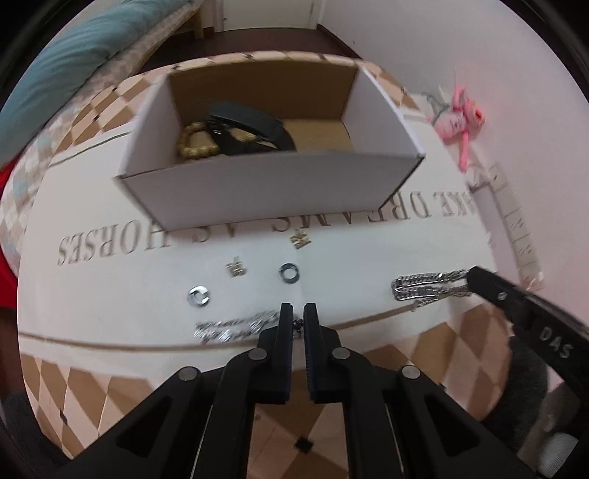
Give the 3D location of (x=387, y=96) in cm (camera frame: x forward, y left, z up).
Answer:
(13.4, -7.1, 11.8)

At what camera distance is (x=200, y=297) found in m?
0.141

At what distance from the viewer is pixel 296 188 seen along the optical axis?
13.4 cm

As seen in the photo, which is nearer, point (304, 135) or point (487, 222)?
point (304, 135)

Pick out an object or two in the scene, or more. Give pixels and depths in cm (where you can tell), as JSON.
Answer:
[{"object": "black band", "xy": [254, 127]}, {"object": "silver chain", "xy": [235, 325]}, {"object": "checkered table", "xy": [441, 349], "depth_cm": 14.8}, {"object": "white cloth", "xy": [110, 294], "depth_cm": 13.0}, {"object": "gold bead bracelet", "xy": [196, 142]}, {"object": "white cardboard box", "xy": [272, 192], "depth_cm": 13.4}]

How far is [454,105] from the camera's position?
0.516 meters

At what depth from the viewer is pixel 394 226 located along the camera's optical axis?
17.9cm

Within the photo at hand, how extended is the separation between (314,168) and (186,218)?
93 mm

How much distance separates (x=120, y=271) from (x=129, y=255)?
0.58 inches

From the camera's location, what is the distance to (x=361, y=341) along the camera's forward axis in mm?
145

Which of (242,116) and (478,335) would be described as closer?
(242,116)

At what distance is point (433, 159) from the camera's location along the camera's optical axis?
220 mm

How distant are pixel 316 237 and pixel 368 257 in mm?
43

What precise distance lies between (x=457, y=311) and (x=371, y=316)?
92 millimetres

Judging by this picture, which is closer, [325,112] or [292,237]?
[292,237]

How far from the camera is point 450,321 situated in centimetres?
15.7

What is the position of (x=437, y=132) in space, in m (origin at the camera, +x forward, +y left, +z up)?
(0.586, -0.486, 0.404)

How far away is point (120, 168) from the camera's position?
0.087 meters
